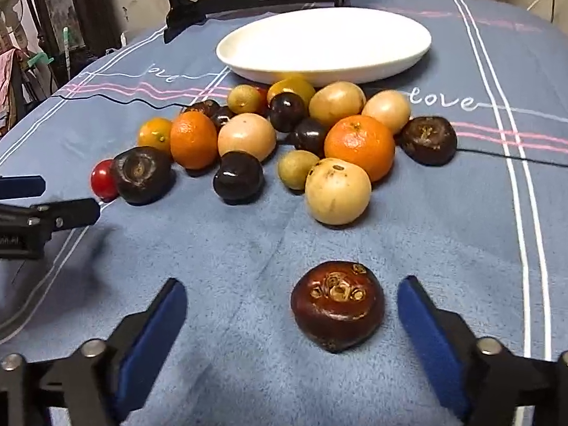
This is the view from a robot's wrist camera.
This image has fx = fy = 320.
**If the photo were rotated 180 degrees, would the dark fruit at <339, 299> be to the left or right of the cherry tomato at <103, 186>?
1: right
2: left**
2

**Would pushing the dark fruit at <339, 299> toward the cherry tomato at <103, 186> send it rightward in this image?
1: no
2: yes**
1

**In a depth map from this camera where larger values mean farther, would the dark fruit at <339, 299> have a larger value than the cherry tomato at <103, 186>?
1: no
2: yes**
1

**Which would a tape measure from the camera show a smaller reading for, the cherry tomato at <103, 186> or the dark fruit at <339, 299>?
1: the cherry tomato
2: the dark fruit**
2

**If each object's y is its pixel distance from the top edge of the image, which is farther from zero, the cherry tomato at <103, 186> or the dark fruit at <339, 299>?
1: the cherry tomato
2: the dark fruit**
2

